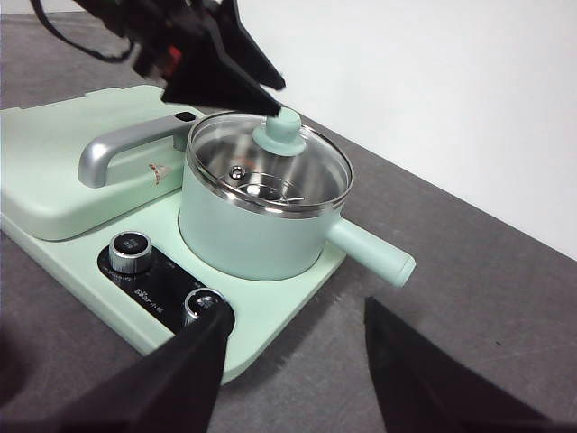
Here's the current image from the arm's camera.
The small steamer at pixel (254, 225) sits twenty-one centimetres from the gripper's fingertips.
